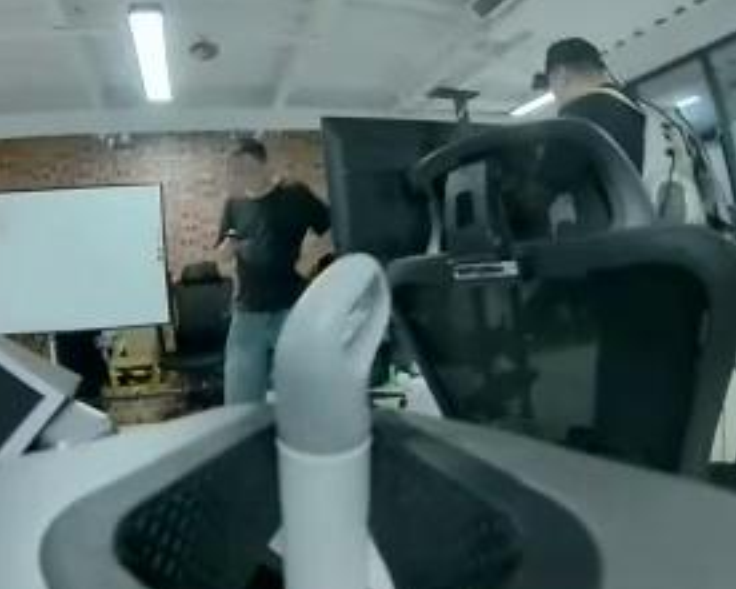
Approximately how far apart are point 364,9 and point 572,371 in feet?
9.613

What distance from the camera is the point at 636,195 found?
411mm

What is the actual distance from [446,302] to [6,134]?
4.189 m

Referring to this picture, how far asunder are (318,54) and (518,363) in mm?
3312

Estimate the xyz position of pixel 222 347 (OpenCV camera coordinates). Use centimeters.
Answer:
(-118.5, 46.9, 325.3)

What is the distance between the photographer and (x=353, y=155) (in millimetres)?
1602

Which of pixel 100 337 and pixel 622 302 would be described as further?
pixel 100 337

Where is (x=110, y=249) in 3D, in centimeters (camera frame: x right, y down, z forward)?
(-159.6, -22.4, 221.7)

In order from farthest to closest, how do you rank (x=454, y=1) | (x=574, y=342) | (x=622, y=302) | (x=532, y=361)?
(x=454, y=1), (x=532, y=361), (x=574, y=342), (x=622, y=302)

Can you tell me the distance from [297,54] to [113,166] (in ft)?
6.500

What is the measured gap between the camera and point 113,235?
2.219 m

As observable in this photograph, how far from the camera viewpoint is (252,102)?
3521 millimetres

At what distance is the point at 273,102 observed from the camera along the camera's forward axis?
3.559 metres

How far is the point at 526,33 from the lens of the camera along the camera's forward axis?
2748 mm

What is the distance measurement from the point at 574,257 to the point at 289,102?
3.896m

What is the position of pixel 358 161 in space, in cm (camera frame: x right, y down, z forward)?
(-3.4, -55.1, 161.0)

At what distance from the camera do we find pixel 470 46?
2843 millimetres

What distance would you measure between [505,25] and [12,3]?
3491mm

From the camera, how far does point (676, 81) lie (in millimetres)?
3308

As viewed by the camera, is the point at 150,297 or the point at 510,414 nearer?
the point at 510,414

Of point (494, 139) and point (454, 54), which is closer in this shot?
point (494, 139)

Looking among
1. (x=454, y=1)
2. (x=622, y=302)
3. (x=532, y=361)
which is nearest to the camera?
(x=622, y=302)

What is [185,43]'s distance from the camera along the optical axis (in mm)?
2545
